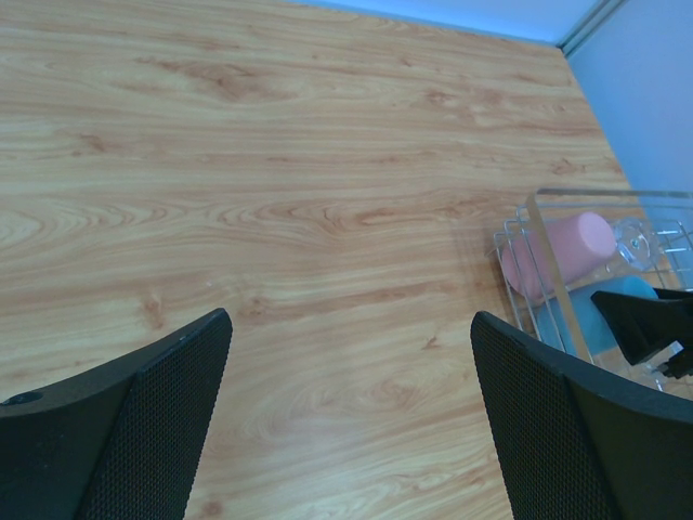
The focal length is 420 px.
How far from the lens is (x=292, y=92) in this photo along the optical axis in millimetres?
528

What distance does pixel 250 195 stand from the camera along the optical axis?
0.452m

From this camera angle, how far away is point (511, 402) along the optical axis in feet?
0.363

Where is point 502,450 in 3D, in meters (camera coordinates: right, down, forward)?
(0.042, 0.052, 0.118)

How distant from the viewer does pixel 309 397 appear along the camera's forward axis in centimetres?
39.6

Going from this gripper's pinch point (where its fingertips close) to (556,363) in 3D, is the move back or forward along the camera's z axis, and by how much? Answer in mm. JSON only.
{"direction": "back", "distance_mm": 54}

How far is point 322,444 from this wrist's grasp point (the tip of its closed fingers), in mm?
278

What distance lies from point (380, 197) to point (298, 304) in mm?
176

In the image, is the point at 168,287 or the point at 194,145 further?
the point at 194,145

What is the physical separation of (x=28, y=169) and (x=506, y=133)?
61.6 centimetres

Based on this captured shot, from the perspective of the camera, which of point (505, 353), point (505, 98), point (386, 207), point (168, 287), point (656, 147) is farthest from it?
point (656, 147)

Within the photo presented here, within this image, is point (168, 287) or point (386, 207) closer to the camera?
point (168, 287)

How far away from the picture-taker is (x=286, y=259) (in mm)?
439

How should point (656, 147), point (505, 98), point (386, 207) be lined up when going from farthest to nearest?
point (656, 147) > point (505, 98) > point (386, 207)

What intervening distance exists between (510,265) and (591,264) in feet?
0.303

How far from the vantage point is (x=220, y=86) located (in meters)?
0.490

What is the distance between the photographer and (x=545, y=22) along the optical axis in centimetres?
79.6

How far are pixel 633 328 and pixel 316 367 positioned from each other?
299 millimetres

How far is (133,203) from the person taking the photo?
401mm

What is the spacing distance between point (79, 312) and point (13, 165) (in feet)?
0.495

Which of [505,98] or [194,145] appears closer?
[194,145]

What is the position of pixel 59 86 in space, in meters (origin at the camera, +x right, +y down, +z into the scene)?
(-0.294, -0.177, 0.417)

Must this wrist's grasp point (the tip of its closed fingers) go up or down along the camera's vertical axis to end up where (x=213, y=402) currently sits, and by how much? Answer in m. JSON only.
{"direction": "down", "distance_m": 0.023}

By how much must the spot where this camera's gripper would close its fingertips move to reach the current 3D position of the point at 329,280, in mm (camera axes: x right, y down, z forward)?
(-25, -3, 301)

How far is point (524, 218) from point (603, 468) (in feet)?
1.905

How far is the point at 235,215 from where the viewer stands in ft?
1.432

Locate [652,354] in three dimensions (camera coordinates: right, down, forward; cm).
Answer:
(26.3, 8.1, 36.8)
